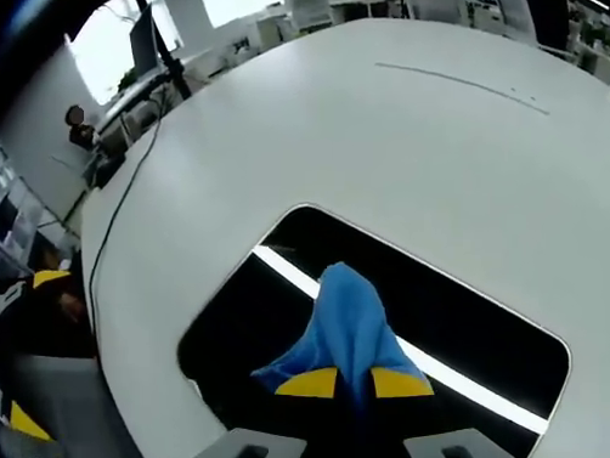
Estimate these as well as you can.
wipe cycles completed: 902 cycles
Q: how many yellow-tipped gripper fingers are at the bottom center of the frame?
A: There are two.
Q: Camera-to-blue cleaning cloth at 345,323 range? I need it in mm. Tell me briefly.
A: Looks like 109 millimetres.
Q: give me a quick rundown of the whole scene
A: A gripper with yellow-tipped fingers is at a piece of blue fabric over a glossy black rounded panel on a big white table. A dark cable runs along the left side of the table. The background looks like a bright office or lab with a monitor and other desks.
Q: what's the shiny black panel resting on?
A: the white table
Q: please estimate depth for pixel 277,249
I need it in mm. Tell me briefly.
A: 179 millimetres.
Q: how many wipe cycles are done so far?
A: 902 cycles
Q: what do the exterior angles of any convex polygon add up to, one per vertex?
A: They always add up to 360 degrees.
